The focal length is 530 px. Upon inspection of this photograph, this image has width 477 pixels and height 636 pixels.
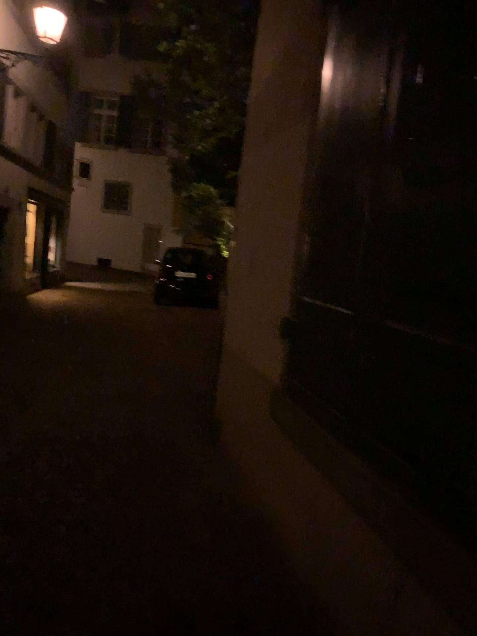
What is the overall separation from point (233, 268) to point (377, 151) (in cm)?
168

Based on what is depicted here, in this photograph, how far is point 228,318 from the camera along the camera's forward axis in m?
3.42

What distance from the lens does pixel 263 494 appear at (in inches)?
108

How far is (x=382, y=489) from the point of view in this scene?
162 centimetres

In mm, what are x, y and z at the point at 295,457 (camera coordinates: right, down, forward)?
(256, 645, 2332)

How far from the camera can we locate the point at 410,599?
1455mm

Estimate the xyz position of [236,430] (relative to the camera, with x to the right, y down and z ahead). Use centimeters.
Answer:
(-1, 73, 325)

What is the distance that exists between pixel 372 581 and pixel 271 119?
2.43 metres

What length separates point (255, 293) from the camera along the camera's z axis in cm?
313

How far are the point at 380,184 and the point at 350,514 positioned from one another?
115 centimetres

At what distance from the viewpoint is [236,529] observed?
2.92 m

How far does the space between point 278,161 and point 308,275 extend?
85 cm

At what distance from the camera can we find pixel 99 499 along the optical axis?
3.14 meters

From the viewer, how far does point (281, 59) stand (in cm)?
294

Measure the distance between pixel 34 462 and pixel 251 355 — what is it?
1714 mm

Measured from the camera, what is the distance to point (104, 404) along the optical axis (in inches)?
193

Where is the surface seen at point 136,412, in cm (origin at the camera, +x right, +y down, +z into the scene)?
(-92, 93, 482)
